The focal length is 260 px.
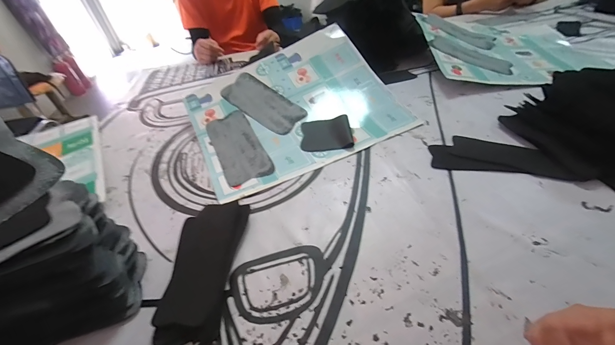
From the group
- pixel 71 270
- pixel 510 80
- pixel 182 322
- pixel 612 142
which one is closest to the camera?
pixel 71 270

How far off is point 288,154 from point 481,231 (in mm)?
369

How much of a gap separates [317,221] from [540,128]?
1.576ft

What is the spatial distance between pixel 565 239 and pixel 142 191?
0.702 meters

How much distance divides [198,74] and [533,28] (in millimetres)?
1238

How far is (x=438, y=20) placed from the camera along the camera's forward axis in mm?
890

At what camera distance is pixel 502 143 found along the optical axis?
528 millimetres

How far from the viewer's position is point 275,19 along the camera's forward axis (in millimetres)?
1361

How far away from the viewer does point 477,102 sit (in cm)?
65.7

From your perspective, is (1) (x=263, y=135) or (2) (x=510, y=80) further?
(2) (x=510, y=80)

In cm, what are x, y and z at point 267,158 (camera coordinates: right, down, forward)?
(-8.5, -3.0, 55.5)

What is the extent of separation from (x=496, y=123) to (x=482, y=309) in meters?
0.437

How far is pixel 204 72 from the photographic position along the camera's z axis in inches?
38.85

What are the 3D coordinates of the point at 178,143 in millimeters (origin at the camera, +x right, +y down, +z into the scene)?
(-306, -69, 622)

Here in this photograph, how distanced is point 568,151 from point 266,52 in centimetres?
77.4

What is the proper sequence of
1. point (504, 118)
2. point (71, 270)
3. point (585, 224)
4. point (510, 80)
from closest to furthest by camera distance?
point (71, 270) → point (585, 224) → point (504, 118) → point (510, 80)

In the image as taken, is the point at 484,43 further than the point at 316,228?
Yes

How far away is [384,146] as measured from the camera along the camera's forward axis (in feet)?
1.841

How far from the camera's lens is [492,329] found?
0.975 feet

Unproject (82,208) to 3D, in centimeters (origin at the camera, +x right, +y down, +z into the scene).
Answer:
(-24.3, 3.9, 28.3)

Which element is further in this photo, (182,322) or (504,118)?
(504,118)

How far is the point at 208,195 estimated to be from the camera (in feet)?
1.606

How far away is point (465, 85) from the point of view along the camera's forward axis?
27.62 inches
